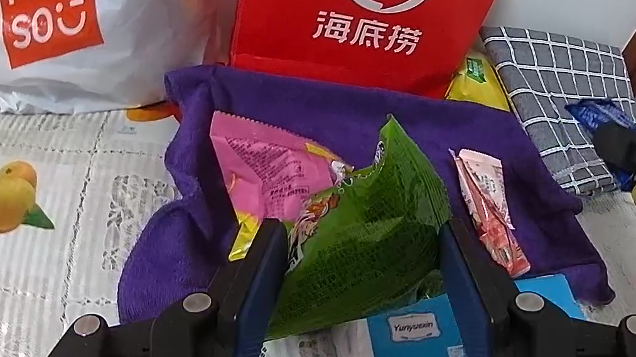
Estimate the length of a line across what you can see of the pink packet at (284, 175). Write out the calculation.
Physical span: about 8.1 cm
Edges: (225, 185), (344, 166)
Span in the image = sqrt((344 - 225)^2 + (185 - 166)^2) = 121 px
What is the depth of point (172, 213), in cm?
20.0
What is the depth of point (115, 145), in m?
0.26
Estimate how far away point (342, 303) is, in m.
0.11
